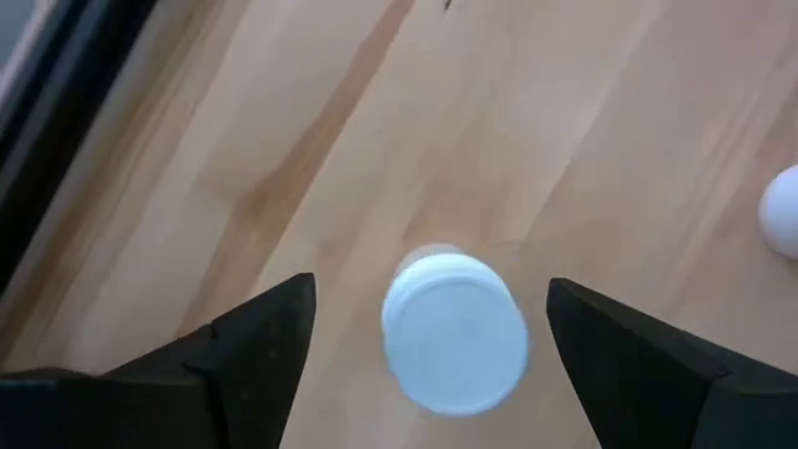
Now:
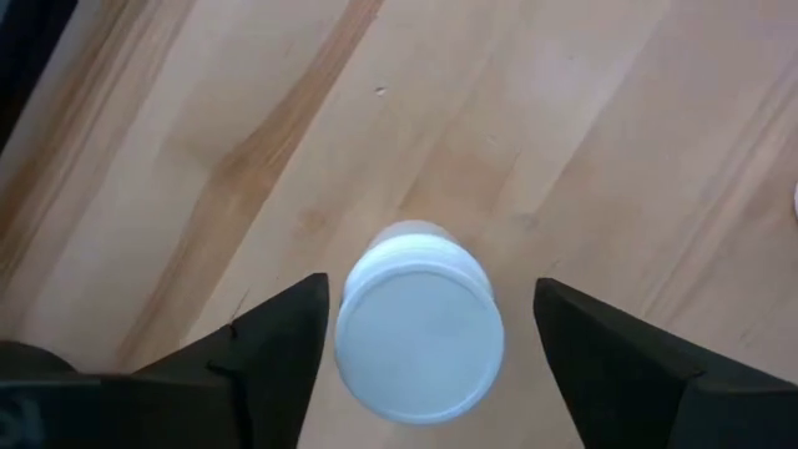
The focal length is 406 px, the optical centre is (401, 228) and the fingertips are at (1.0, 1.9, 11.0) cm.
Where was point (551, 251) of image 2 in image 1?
[548, 269]
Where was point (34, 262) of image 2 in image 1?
[75, 299]
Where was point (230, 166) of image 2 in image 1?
[253, 200]
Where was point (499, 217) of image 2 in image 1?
[493, 242]
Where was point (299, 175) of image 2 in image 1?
[314, 208]
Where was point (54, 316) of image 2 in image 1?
[94, 345]
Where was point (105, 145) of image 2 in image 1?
[143, 186]
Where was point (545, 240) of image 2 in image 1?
[540, 260]
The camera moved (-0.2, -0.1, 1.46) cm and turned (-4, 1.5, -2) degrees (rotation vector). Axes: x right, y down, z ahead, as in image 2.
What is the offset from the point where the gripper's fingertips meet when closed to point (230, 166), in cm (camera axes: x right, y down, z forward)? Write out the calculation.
Same point in image 1: (253, 200)
Lens distortion: small
Corrected for the turn = (253, 200) rotated by (4, -1.5, 2) degrees = (241, 165)
Shift in x = 241 - 230 = 11 px
Pixels from centre = 241 - 401 = -160 px
Depth = (focal length × move right - pixels from centre × move ahead) / shift = (406 × (-0.2) - (-160) × 1.46) / 11 = (-81.2 - (-233.6)) / 11 = 152.4 / 11 = 13.9 cm
Right of the camera = (x - centre x) × depth / focal length = (230 - 401) × 13.9 / 406 = -5.9 cm
Down from the camera = (y - centre y) × depth / focal length = (166 - 228) × 13.9 / 406 = -2.1 cm
Offset = (right, down, depth) - fingertips = (-5.9, -2.1, 13.9) - (1.0, 1.9, 11.0) = (-6.9, -4.0, 2.9) cm
Between the fingers? no
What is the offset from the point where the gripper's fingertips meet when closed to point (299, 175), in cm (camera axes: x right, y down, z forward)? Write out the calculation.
Same point in image 1: (314, 208)
Lens distortion: small
Corrected for the turn = (314, 208) rotated by (4, -1.5, 2) degrees = (304, 176)
Shift in x = 304 - 299 = 5 px, too small to triangulate
Estimated depth ≈ 14.7 cm
Right of the camera = (x - centre x) × depth / focal length = (299 - 401) × 14.7 / 406 = -3.7 cm
Down from the camera = (y - centre y) × depth / focal length = (175 - 228) × 14.7 / 406 = -1.9 cm
Offset = (right, down, depth) - fingertips = (-3.7, -1.9, 14.7) - (1.0, 1.9, 11.0) = (-4.7, -3.8, 3.7) cm
Between the fingers? no
